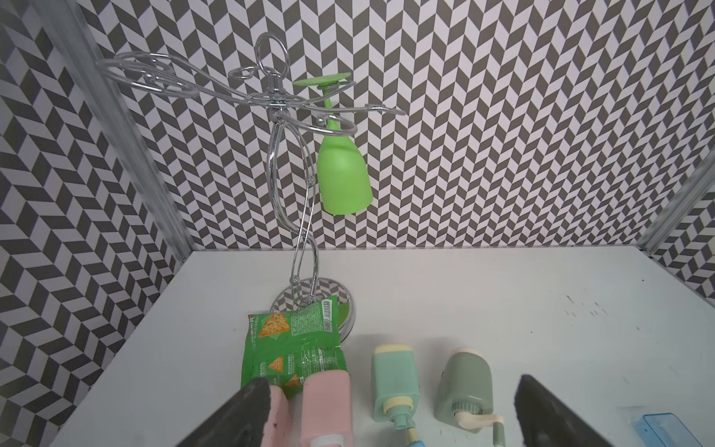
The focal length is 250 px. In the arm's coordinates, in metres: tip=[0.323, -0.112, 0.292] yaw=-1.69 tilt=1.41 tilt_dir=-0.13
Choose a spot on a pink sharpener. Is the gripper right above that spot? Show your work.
Pink sharpener: pixel (327, 402)
Where the gripper would land: below the image
Offset right in the image: about -0.043 m
Offset up in the image: about 0.074 m
Image right, in the arm's axes = (cos(yaw), sin(yaw)) = (cos(-1.69), sin(-1.69)) = (-0.119, -0.993)
Image up, in the arm's axes = (-sin(yaw), cos(yaw)) = (0.993, -0.119)
Move = offset right * image right + offset up * image up = -0.043 * (-0.119, -0.993) + 0.074 * (0.993, -0.119) = (0.079, 0.034) m
Goal = tip + move = (0.323, -0.112) + (0.079, 0.034) = (0.402, -0.078) m
Distance to move = sqrt(0.079^2 + 0.034^2) = 0.086 m
Lined up (within 0.02 m)? 0.086 >= 0.02, so no
